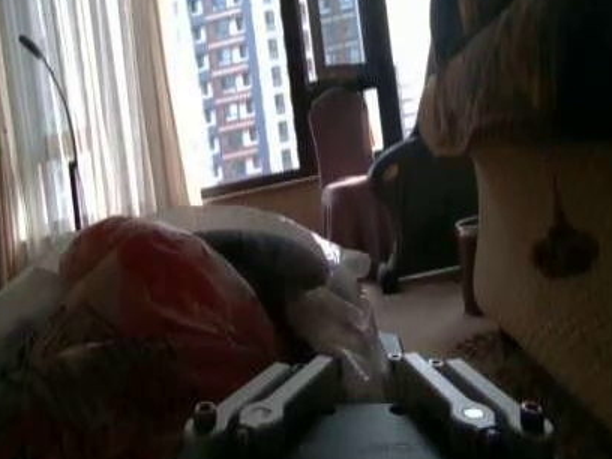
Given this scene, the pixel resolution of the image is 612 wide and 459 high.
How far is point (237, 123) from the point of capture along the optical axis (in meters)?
3.32

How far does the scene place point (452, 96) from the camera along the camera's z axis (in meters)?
1.02

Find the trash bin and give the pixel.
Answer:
(51, 423)

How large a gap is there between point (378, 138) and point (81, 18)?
2.03m

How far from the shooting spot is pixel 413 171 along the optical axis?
2321 millimetres

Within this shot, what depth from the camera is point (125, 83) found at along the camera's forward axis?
3139mm

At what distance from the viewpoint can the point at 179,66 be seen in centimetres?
315.8

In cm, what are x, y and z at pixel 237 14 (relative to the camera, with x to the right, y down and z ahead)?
(-46.5, -110.5, 328.9)

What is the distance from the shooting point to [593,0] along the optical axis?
612mm

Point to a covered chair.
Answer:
[342,174]

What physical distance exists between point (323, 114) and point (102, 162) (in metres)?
1.44

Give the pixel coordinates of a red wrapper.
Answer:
(164,294)

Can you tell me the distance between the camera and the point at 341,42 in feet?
10.53

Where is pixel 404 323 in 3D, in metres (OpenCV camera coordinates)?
(0.358, 0.253, 1.771)

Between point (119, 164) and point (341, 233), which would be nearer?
point (341, 233)

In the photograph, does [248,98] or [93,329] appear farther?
[248,98]

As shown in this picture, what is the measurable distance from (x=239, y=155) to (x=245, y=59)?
1.620ft

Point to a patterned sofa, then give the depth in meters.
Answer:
(606, 122), 0.648 meters

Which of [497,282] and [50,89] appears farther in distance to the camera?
[50,89]

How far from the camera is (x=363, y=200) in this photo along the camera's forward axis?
8.618ft

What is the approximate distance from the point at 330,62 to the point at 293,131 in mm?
438
